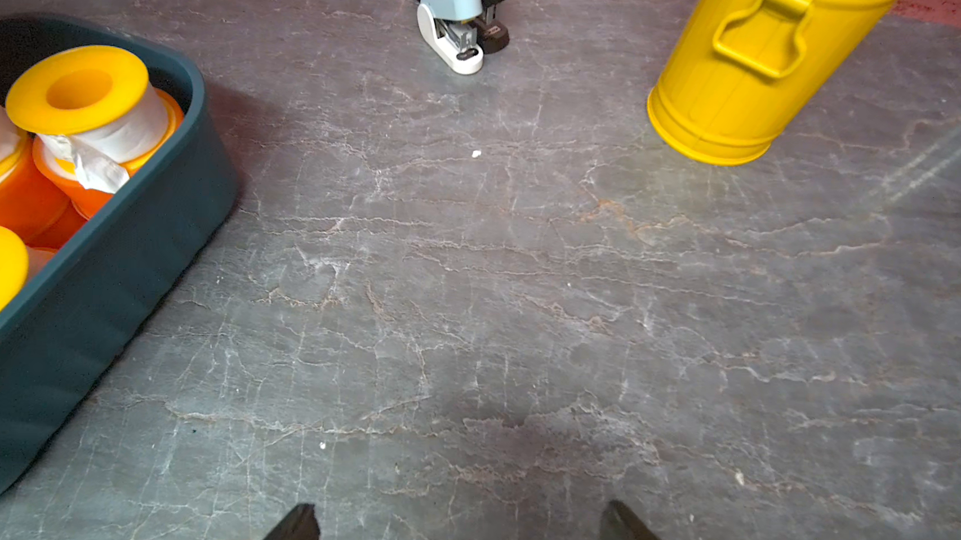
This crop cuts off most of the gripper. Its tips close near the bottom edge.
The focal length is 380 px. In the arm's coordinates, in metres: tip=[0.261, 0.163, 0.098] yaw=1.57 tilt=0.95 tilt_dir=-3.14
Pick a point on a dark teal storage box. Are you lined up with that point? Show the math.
Dark teal storage box: pixel (76, 339)
Spot straight below the gripper: (455, 526)
Error right in the picture ≈ -0.171 m
Error up in the picture ≈ 0.067 m
Picture right, in the arm's axes = (cos(yaw), sin(yaw)) = (cos(1.57), sin(1.57)) = (0.001, 1.000)
Picture up, in the arm's axes = (-sin(yaw), cos(yaw)) = (-1.000, 0.001)
Move = error right * picture right + error up * picture up = -0.171 * (0.001, 1.000) + 0.067 * (-1.000, 0.001) = (-0.067, -0.171) m
New position = tip + move = (0.261, 0.163) + (-0.067, -0.171) = (0.194, -0.008) m
Length of the move = sqrt((-0.067)^2 + (-0.171)^2) = 0.184 m
Lined up (within 0.02 m)? 0.184 >= 0.02, so no
